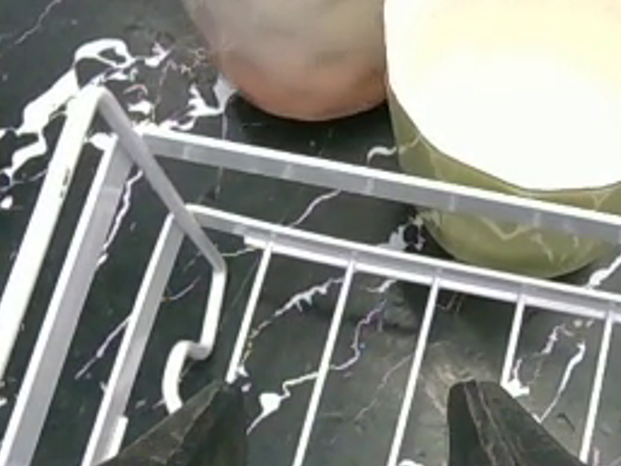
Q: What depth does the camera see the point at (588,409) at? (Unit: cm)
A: 30.5 centimeters.
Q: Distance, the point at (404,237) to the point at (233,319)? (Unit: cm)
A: 6.6 centimeters.
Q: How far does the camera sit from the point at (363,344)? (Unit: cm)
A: 32.3 centimeters.
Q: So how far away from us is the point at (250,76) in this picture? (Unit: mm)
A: 316 millimeters.
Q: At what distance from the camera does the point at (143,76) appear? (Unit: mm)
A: 367 millimeters.
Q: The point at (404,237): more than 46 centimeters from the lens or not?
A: No.
